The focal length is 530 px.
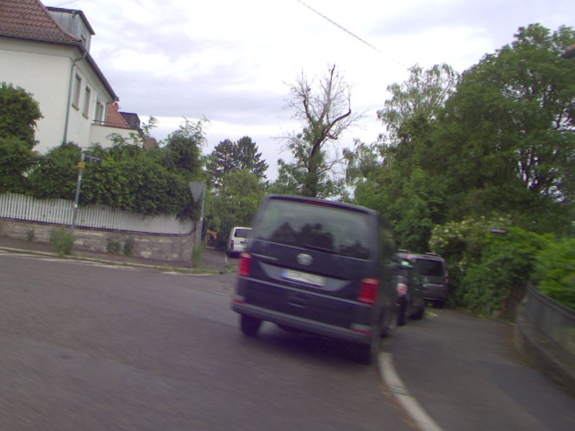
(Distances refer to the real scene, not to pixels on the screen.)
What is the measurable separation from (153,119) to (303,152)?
22.1 m

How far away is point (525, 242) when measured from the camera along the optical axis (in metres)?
17.8

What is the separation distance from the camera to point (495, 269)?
59.0 ft

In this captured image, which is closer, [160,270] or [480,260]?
[160,270]

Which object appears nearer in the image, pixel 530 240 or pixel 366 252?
pixel 366 252

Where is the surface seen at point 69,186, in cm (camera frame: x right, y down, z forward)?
(-719, -93, 1675)

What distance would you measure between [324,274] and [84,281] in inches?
205

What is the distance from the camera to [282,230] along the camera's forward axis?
7166 mm

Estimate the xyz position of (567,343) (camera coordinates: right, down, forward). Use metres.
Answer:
(4.20, 1.88, 9.01)

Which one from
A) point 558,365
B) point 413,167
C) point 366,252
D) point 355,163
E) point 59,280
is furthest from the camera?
point 355,163

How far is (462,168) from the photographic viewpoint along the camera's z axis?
2305cm

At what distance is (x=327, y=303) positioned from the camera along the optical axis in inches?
260

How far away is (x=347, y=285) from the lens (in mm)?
6587

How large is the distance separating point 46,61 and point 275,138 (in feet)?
70.1

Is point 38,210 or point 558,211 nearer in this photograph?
point 38,210

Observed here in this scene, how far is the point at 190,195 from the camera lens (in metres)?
20.7

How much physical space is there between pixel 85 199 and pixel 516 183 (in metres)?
16.2

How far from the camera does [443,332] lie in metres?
11.6

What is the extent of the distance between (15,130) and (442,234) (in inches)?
626

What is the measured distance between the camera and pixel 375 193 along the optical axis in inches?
1062

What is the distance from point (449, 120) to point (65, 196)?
58.3ft

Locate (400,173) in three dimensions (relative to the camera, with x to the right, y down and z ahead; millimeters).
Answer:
(5435, -2019, 27540)

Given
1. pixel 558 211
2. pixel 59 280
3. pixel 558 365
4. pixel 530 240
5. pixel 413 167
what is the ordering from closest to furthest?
pixel 558 365
pixel 59 280
pixel 530 240
pixel 558 211
pixel 413 167
